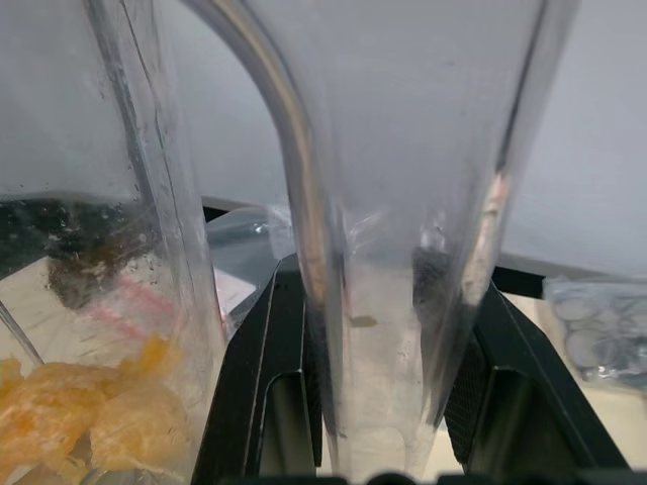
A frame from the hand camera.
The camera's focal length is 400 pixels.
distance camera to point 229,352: 63 mm
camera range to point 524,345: 64 mm
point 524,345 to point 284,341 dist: 38 mm
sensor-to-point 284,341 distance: 64 mm
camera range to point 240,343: 64 mm
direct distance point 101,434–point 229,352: 98 mm
